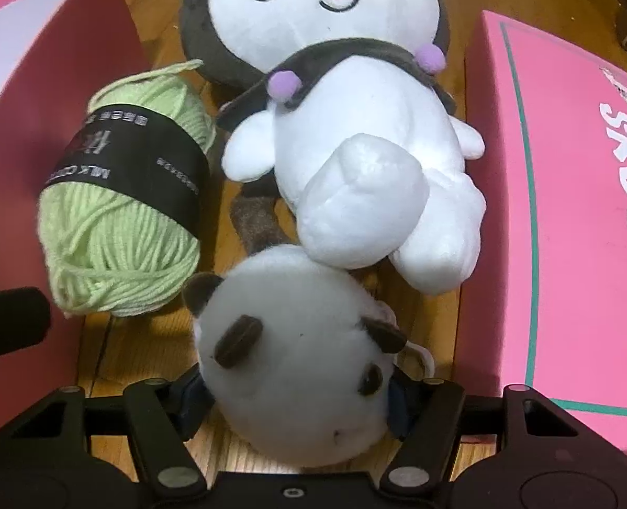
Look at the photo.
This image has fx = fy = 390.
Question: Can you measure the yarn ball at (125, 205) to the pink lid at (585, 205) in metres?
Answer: Roughly 0.206m

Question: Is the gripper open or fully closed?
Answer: Open, around an object

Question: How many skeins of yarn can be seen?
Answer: Just one

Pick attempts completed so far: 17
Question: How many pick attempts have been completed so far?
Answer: So far, 17 pick attempts have been completed.

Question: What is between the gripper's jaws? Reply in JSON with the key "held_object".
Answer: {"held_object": "round white plush with dark ears"}

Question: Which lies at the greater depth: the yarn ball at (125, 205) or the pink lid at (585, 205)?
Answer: The pink lid

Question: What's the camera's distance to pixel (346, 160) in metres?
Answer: Roughly 0.097m

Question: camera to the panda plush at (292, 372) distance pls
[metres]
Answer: Roughly 0.098m

